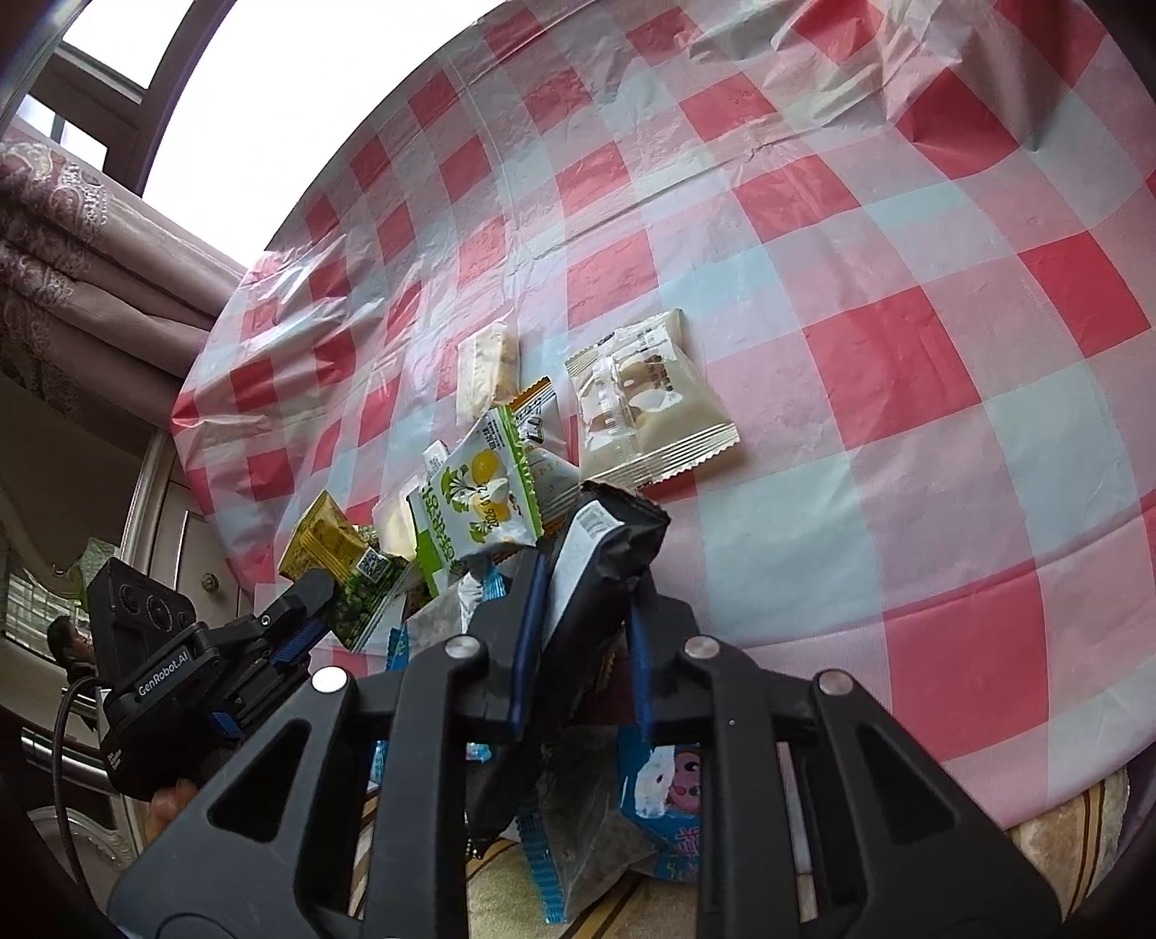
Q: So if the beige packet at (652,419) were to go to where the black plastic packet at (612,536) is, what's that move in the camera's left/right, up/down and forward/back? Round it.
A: Left: 2 centimetres; down: 3 centimetres; back: 8 centimetres.
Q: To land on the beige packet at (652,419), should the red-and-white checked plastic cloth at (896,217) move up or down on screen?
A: Down.
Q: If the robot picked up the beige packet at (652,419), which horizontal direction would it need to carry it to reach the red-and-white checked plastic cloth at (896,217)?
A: Right.
